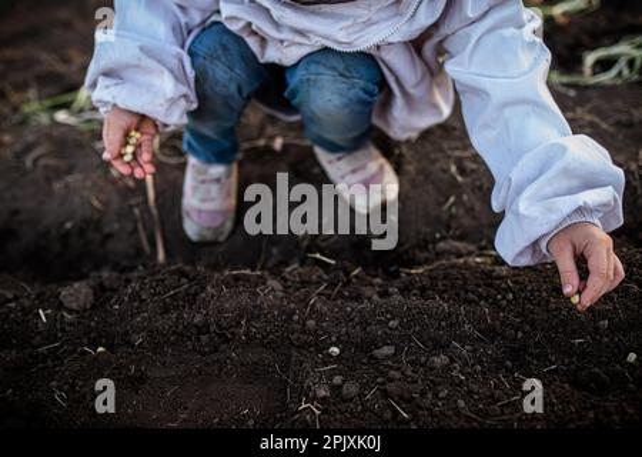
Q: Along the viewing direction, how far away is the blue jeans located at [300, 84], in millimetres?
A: Looks like 1501 millimetres.
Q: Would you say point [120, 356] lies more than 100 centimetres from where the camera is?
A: Yes.
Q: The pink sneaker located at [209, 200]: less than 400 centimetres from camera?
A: Yes.
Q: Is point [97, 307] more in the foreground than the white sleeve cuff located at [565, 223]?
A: No.
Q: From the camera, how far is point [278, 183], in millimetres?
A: 1703 millimetres from the camera.
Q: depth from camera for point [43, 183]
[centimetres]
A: It's roughly 178.0 centimetres from the lens.
